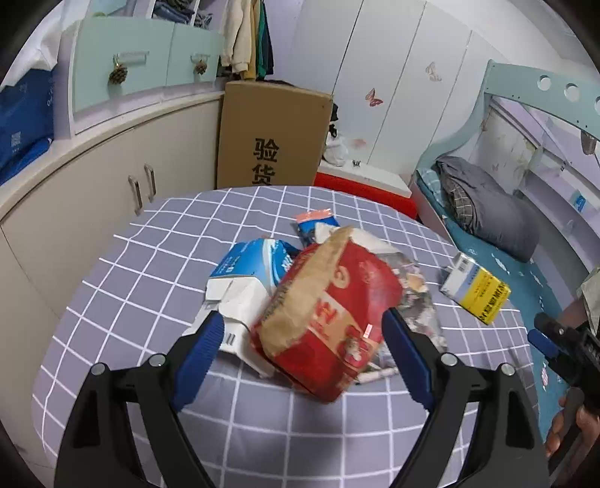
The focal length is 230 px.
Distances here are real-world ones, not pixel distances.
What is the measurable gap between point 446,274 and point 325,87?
1.47 meters

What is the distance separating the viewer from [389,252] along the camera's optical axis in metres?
0.21

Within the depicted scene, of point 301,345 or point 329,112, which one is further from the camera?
point 329,112

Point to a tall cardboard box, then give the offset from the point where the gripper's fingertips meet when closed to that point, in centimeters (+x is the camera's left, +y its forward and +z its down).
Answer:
(273, 135), offset (11.5, 71.1, -49.8)

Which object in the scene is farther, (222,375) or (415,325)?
(415,325)

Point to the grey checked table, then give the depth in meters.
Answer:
[149, 262], 0.189 meters

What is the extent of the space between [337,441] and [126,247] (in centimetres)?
26.1

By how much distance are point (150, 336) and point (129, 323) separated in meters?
0.02

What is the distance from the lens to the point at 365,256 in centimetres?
16.2

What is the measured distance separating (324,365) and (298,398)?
4.4 centimetres

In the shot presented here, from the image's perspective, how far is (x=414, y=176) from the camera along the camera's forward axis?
5.116 ft

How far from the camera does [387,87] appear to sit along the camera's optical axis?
118.0cm

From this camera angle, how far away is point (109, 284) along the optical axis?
158 mm

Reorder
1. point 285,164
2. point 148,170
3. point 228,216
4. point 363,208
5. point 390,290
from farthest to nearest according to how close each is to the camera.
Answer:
1. point 285,164
2. point 148,170
3. point 363,208
4. point 228,216
5. point 390,290

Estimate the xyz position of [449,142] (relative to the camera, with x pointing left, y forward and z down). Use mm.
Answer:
(-1106, 1339, -814)

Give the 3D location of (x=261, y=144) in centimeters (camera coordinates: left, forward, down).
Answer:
(16.9, 86.9, -43.9)

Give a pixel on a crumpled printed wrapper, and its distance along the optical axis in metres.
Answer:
(416, 296), 0.188 metres

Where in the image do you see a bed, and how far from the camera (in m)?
(487, 240), 1.080 m

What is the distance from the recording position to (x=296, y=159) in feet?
3.00

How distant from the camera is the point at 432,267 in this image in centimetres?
28.0

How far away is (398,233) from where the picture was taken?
322mm
